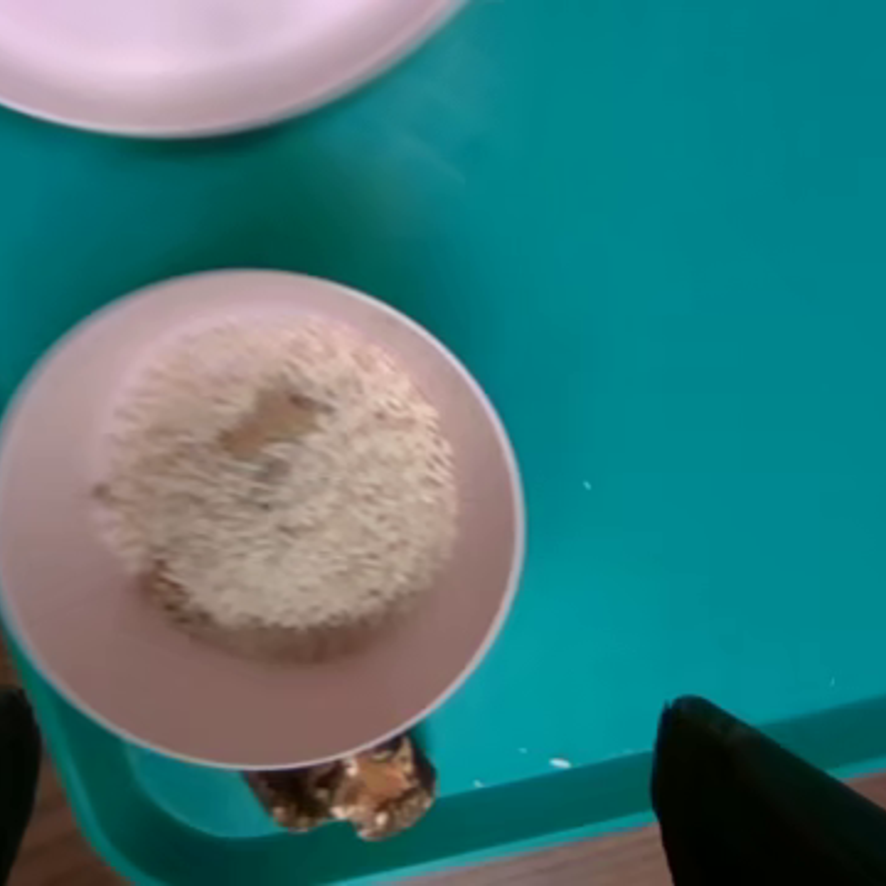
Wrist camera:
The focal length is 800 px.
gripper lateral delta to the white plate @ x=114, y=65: Left 5.5 centimetres
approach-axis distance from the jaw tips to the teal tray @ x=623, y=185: 14.4 centimetres
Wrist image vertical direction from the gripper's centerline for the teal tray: Up
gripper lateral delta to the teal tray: Right 7.1 centimetres
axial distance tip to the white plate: 13.8 centimetres
